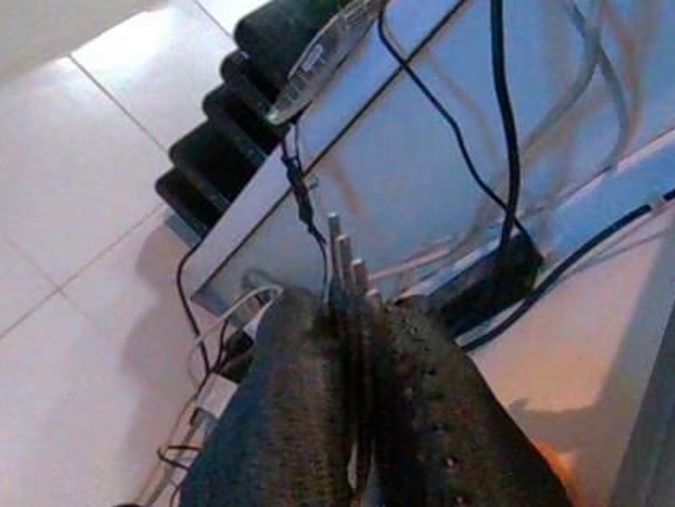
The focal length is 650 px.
Find the real distance, not the image one, between pixel x=340, y=334 and pixel x=552, y=113. Give it in mm. Digits only.
409

Straight-line distance, pixel x=69, y=117 to pixel x=659, y=478 (mm)? Digits only.
870

How much farther from the camera is pixel x=69, y=117 than pixel x=552, y=113 (mm)? Digits only.
452

quick check: pixel x=20, y=212 or pixel x=340, y=334 closer to cam?
pixel x=340, y=334

I'd like the distance from the camera to pixel x=274, y=230. Give it in mm. Digits only.
719

In this image, is pixel x=659, y=478 over 100 millimetres away from the camera? Yes or no?
yes

